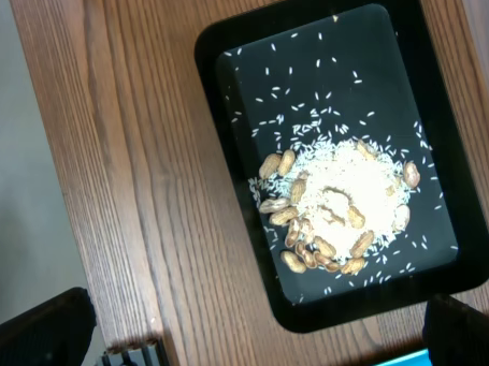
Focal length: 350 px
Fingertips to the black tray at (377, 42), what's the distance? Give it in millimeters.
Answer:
around 295 mm
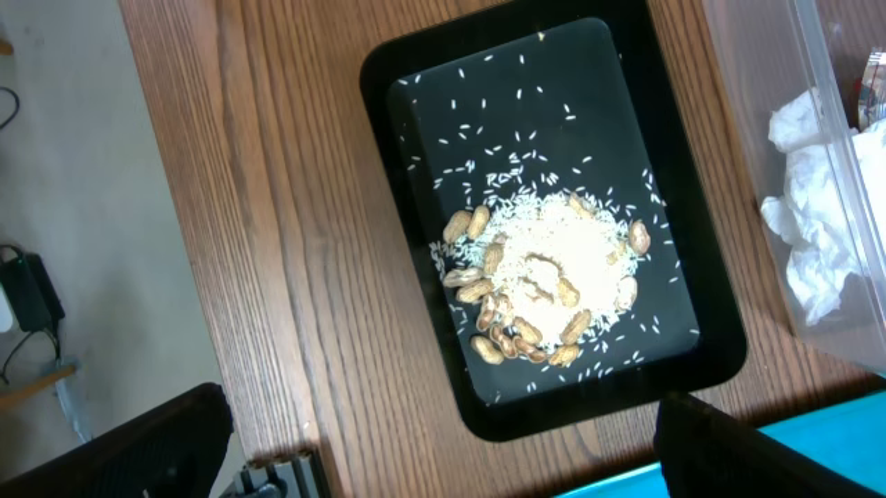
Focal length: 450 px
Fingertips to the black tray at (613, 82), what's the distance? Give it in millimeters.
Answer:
around 293 mm
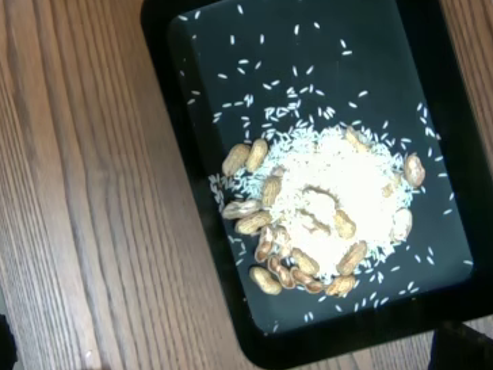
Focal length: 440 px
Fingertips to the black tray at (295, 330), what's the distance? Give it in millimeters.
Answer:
around 253 mm
